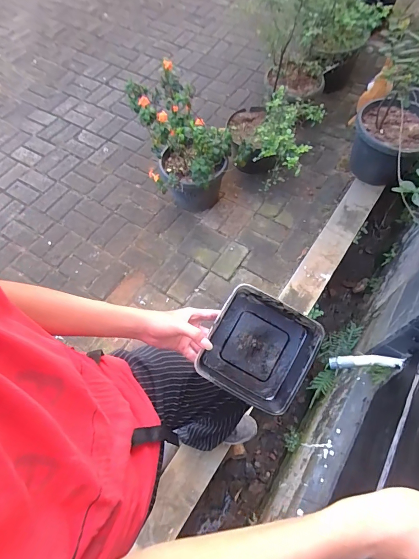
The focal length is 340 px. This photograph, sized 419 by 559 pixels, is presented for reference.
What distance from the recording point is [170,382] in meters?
0.605

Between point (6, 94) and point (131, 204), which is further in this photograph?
point (6, 94)

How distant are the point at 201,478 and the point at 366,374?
2.205 ft

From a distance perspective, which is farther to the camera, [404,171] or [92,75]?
[92,75]

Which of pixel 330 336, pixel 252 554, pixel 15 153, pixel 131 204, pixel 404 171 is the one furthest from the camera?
pixel 15 153

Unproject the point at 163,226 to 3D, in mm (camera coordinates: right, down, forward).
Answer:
(-241, -273, 1747)

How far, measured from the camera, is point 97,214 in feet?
5.845

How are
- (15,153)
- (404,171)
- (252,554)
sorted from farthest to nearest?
(15,153)
(404,171)
(252,554)

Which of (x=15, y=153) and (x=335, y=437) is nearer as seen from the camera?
(x=335, y=437)

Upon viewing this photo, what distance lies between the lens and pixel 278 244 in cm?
169.4

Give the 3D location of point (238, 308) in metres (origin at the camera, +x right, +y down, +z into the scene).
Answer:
(0.050, 0.050, 0.575)

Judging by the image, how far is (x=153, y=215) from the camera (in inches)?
70.37

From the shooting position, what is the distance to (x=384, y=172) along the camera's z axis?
1521mm

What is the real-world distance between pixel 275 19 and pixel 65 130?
1.371 metres

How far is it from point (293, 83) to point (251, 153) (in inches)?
34.71

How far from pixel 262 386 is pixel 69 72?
265.6 cm

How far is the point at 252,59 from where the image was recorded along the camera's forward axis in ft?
7.859

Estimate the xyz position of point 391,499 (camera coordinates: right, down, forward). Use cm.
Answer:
(16.7, 20.2, 30.8)

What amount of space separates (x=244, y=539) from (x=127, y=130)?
7.211 ft

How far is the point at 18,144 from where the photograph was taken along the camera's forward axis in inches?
79.74

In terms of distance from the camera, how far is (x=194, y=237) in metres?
1.701

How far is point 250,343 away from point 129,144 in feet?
5.926

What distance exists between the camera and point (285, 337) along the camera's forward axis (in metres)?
0.576
